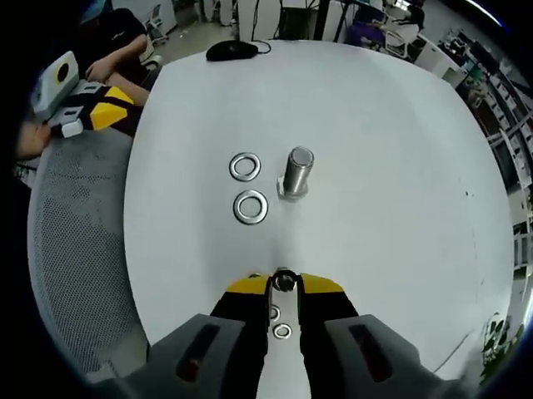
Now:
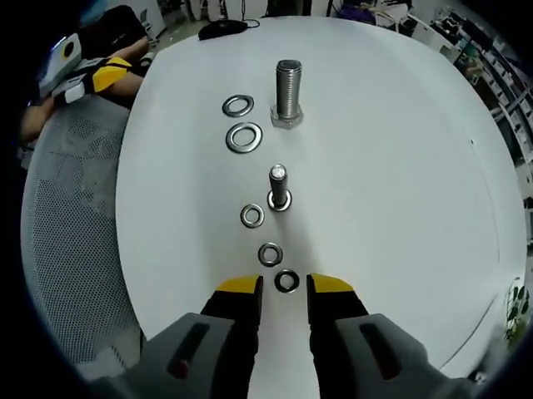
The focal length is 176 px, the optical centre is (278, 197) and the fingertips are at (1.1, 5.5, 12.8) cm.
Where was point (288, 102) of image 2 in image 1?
[296, 184]
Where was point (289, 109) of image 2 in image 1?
[296, 188]
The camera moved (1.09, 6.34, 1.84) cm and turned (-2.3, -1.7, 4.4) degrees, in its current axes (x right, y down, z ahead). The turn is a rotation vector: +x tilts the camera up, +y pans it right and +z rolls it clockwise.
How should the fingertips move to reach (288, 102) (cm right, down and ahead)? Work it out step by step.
Same point in image 1: (296, 184)
Lens distortion: too large to triangulate
Depth ≈ 13.6 cm
Right of the camera ≈ 0.9 cm
Down from the camera ≈ -8.2 cm
From the fingertips = (right, down, depth) − fingertips = (0.9, -8.2, 13.6) − (1.1, 5.5, 12.8) = (-0.2, -13.7, 0.8) cm
Would the fingertips close on that exact spot? no
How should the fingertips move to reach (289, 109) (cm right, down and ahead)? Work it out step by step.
Same point in image 1: (296, 188)
Lens distortion: too large to triangulate
Depth ≈ 14.4 cm
Right of the camera ≈ 1.0 cm
Down from the camera ≈ -8.0 cm
From the fingertips = (right, down, depth) − fingertips = (1.0, -8.0, 14.4) − (1.1, 5.5, 12.8) = (-0.1, -13.5, 1.6) cm
Would the fingertips close on that exact spot? no
